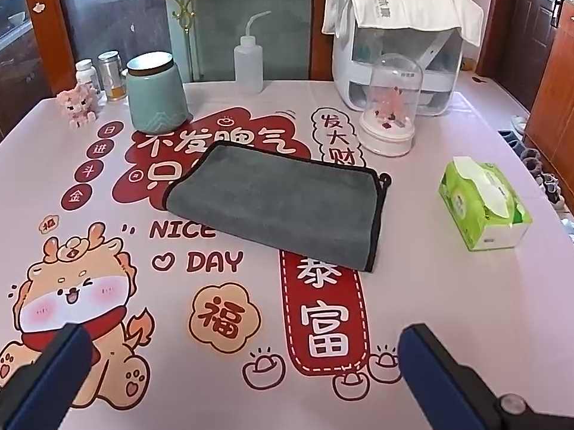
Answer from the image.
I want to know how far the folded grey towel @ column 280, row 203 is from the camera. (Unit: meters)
Approximately 0.518 meters
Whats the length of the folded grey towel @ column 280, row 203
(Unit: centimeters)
Approximately 30.1 centimeters
